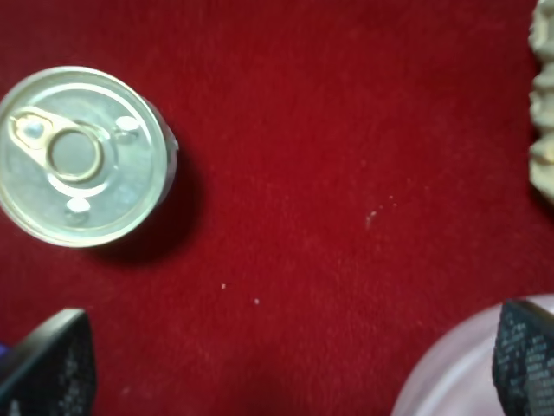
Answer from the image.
The depth of pixel (249, 36) is 226 mm.
From the look of it, pixel (141, 347) is 236 mm from the camera.
Measured point to point, pixel (152, 301) and pixel (141, 347) are 21 mm apart.
The range from the camera to pixel (375, 327) is 238 mm.
